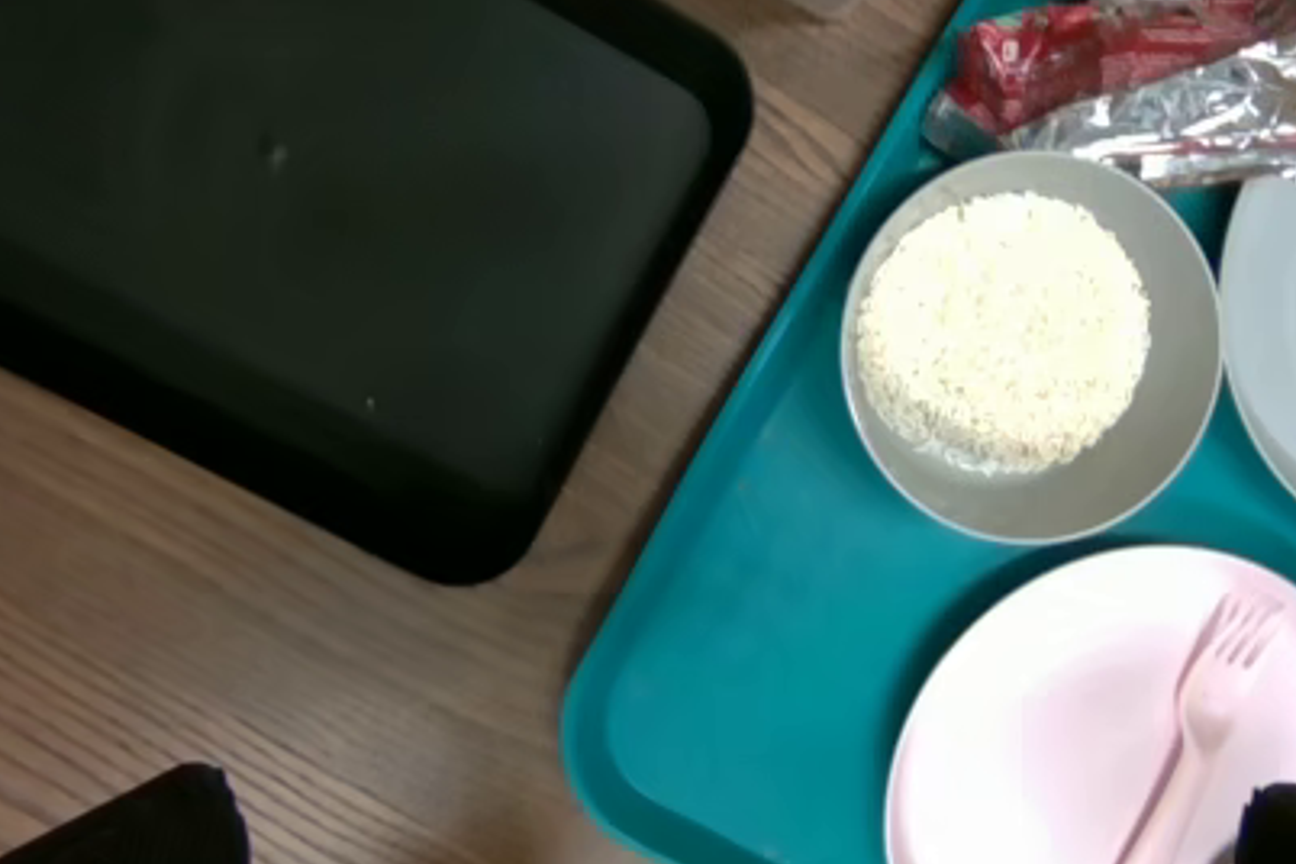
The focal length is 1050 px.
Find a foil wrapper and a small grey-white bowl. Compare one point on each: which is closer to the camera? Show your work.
Foil wrapper: pixel (1229, 124), depth ≈ 32.2 cm
Small grey-white bowl: pixel (1049, 504), depth ≈ 35.5 cm
Comparison: 32.2 < 35.5
Closer to the camera: foil wrapper
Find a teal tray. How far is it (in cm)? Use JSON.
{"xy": [797, 601], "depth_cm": 37.1}
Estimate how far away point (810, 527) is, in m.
0.37
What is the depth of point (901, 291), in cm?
34.9
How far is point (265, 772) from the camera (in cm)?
36.3
